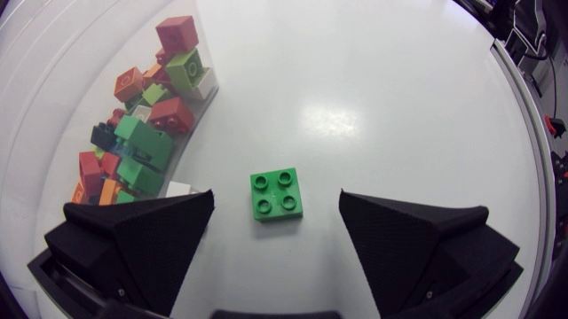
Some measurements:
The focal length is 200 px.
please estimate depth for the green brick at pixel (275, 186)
13.1 centimetres
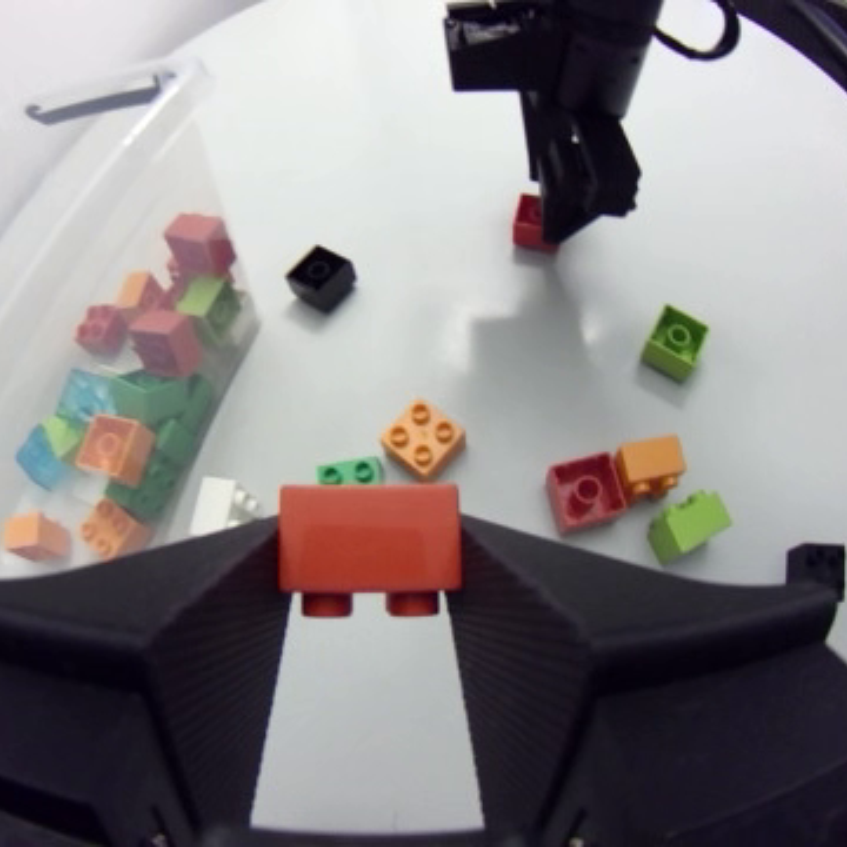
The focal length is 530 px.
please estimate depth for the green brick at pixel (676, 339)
26.9 centimetres
